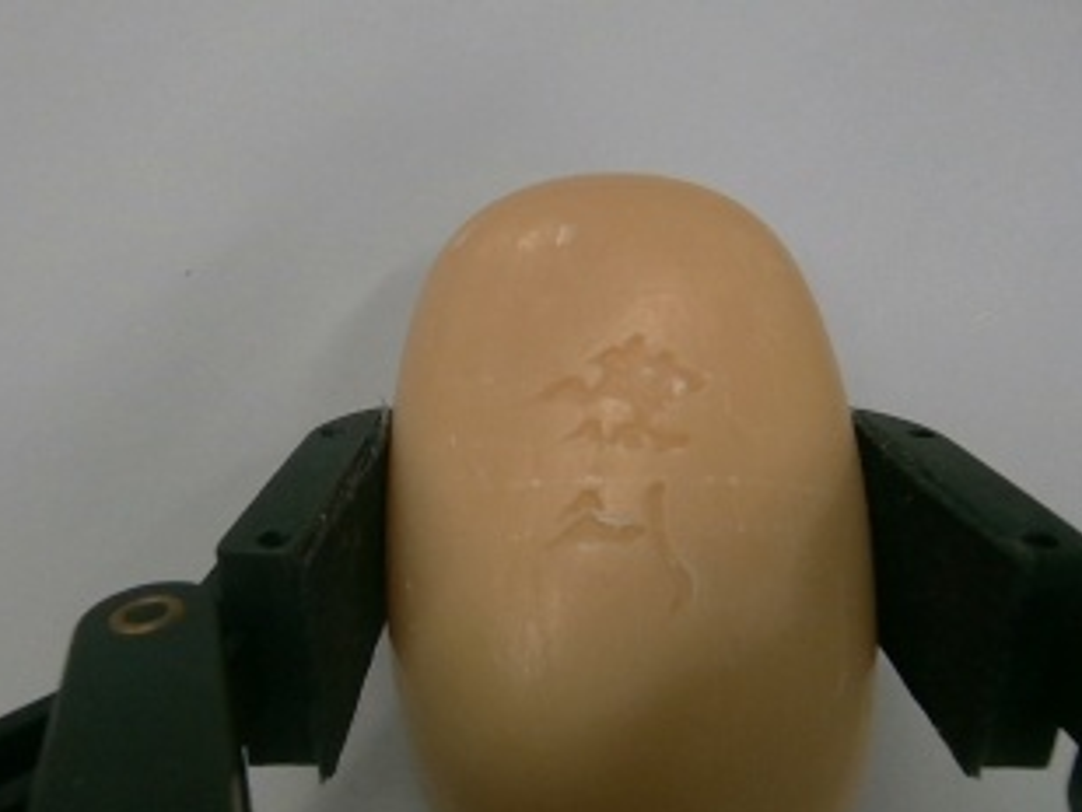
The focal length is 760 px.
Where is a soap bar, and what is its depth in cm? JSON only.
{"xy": [632, 544], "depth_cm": 7.6}
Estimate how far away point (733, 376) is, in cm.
8.2
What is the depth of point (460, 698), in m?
0.08
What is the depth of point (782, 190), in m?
0.14
